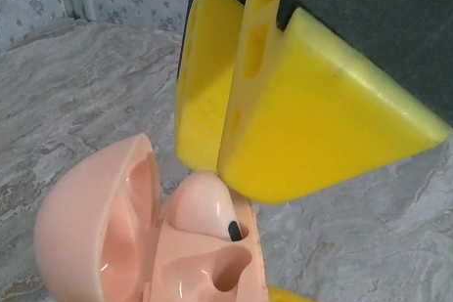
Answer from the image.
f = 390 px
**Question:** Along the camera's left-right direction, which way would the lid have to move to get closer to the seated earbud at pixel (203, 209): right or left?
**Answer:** Right

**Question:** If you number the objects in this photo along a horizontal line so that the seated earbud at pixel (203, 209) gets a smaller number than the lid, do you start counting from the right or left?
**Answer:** Right

